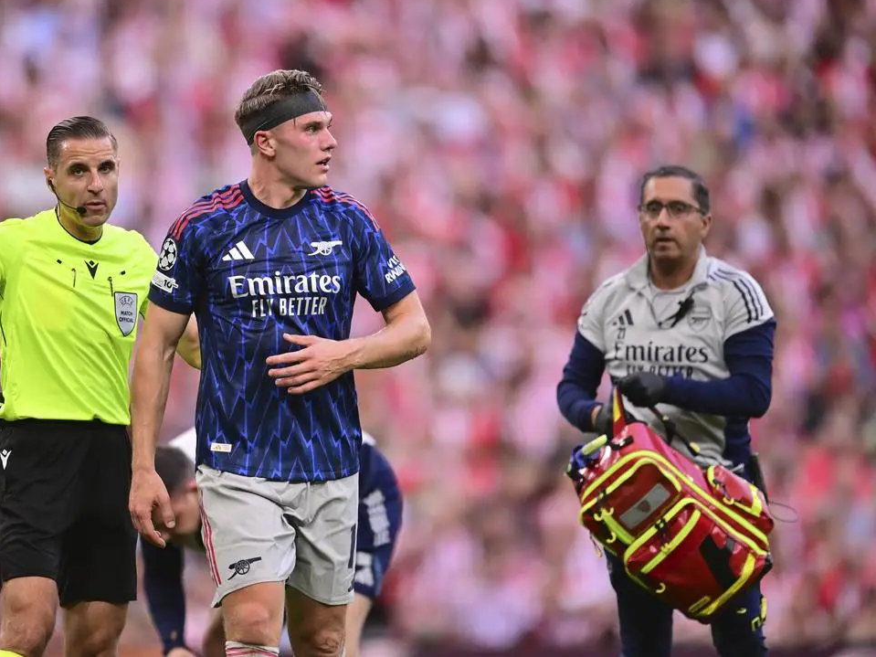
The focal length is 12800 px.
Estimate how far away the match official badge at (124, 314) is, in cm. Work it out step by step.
Opposite edges: (123, 292), (126, 335)
Physical size ≈ 10.7 cm
Size in pixels = √((126 - 123)² + (335 - 292)²) = 43 px
Depth = focal length · physical size / size in pixels = 12800 · 10.7 / 43 = 3185.1 cm
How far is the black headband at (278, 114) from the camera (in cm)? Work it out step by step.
Opposite edges: (241, 132), (321, 97)
Physical size ≈ 20.9 cm
Size in pixels = √((321 - 241)² + (132 - 97)²) = 87 px
Depth = focal length · physical size / size in pixels = 12800 · 20.9 / 87 = 3074.9 cm
